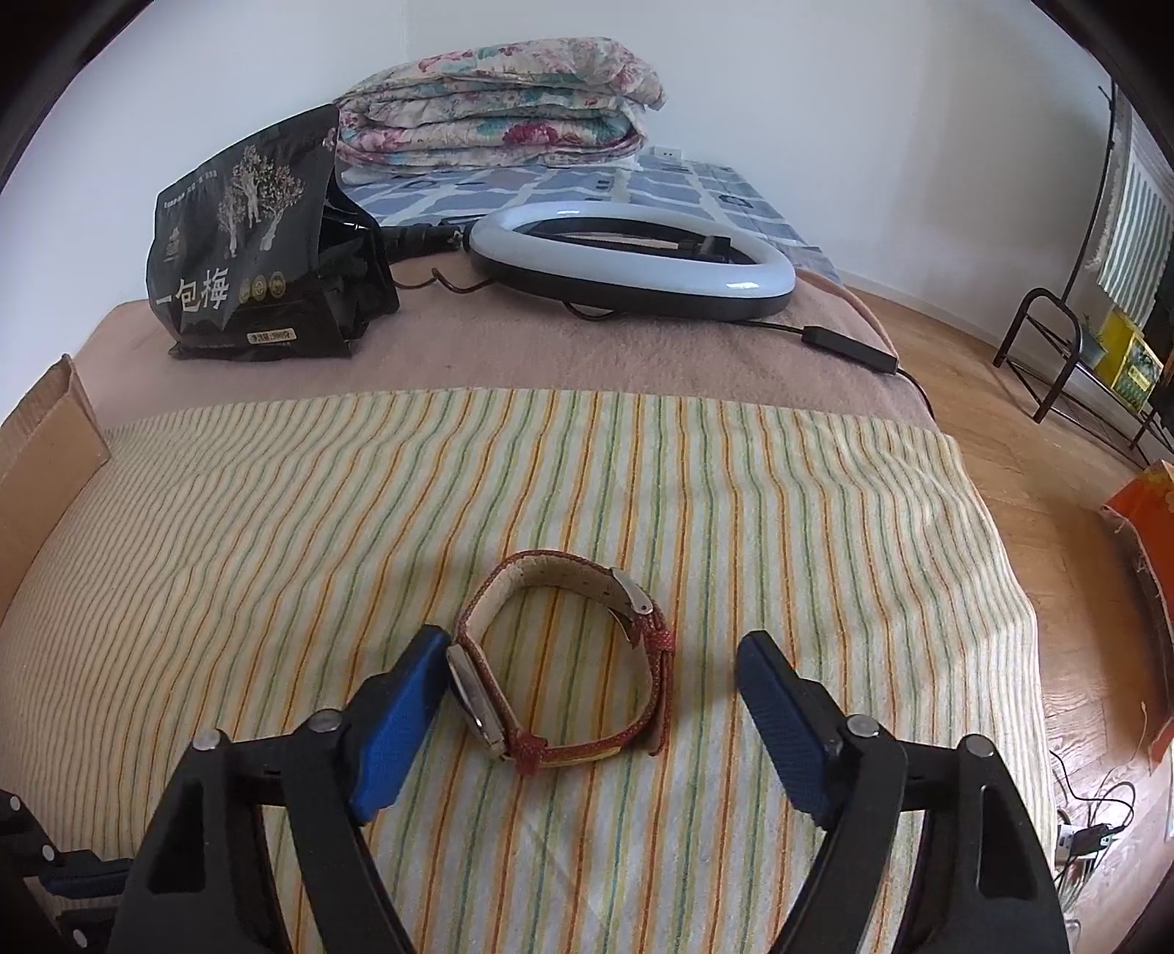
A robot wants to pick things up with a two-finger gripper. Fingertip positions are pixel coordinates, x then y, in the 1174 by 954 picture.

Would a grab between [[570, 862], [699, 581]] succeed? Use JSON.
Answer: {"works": false, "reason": "slips"}

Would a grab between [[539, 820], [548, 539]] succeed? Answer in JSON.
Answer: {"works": true}

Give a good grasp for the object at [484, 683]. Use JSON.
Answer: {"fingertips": [[425, 669], [699, 649]]}

